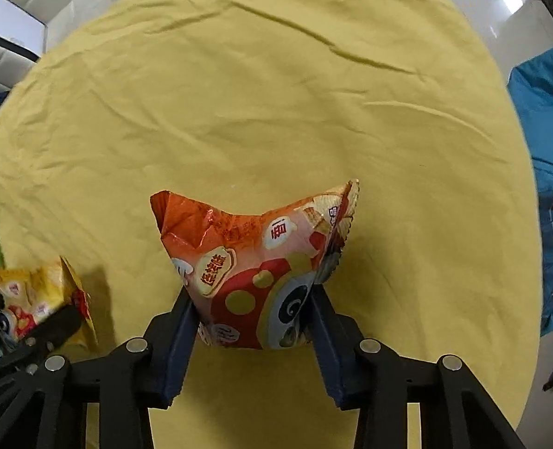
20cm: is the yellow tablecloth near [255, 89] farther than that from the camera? no
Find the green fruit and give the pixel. not in view
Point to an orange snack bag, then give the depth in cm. [255, 260], 9.3cm
